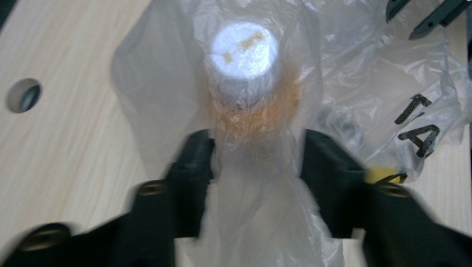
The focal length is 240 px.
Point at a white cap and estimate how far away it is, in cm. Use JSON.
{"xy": [245, 46], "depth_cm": 10.4}
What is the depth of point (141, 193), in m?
0.066
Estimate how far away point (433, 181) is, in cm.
23.2
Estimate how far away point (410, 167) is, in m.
0.235
